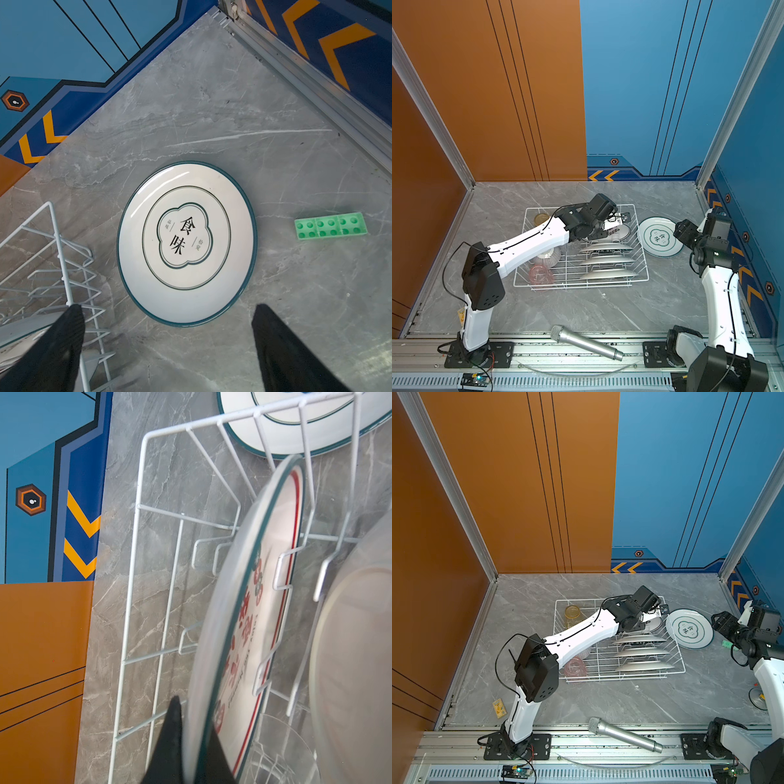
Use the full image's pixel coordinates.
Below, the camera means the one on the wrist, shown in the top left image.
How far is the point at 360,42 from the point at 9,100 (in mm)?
576

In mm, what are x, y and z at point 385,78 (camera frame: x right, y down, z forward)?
(215, -127, 275)

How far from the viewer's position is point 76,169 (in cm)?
43.8

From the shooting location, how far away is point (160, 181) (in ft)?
1.058

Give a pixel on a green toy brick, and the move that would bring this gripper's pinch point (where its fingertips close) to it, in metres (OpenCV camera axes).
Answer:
[330,226], offset (0.150, -0.019, 0.151)

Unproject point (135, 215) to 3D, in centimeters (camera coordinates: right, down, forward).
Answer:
(-9.2, 2.7, 32.2)

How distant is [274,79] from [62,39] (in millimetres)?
372

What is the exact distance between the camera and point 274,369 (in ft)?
0.280

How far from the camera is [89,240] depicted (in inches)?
14.65

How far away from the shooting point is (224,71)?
370mm

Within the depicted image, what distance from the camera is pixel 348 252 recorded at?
0.811 feet

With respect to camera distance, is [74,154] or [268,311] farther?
[74,154]

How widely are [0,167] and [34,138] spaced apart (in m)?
0.119

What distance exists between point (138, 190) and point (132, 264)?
0.330 ft

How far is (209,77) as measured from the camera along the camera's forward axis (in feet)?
1.241

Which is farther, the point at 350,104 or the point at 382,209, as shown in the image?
the point at 350,104

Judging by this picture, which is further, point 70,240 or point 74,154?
point 74,154

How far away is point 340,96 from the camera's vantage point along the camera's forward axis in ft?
1.099
